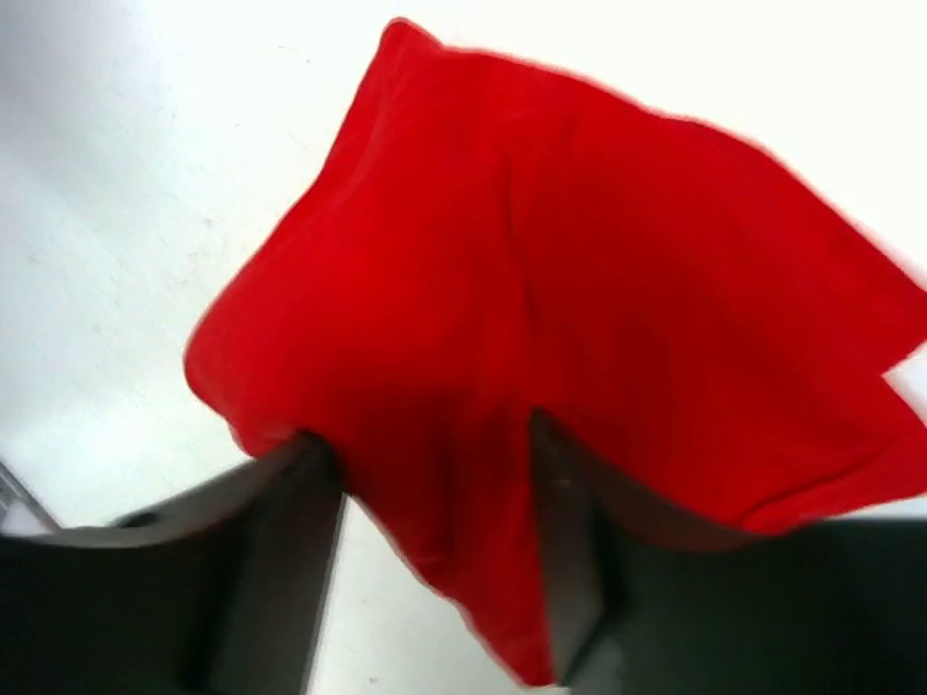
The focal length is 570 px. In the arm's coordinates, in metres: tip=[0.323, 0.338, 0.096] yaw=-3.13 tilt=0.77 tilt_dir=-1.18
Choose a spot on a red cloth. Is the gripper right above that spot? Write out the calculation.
Red cloth: at (513, 239)
Spot straight below the gripper: (439, 419)
Gap right in the image: about 0.010 m
Gap up in the image: about 0.047 m
Image right, in the arm's axes = (cos(yaw), sin(yaw)) = (cos(-3.13), sin(-3.13)) = (-1.000, -0.012)
Image up, in the arm's axes = (-sin(yaw), cos(yaw)) = (0.012, -1.000)
Move = gap right * image right + gap up * image up = 0.010 * (-1.000, -0.012) + 0.047 * (0.012, -1.000) = (-0.009, -0.047) m
Goal = tip + move = (0.323, 0.338) + (-0.009, -0.047) = (0.314, 0.291) m
Length of the move = sqrt((-0.009)^2 + (-0.047)^2) = 0.048 m
Lined up (within 0.02 m)? 0.048 >= 0.02, so no
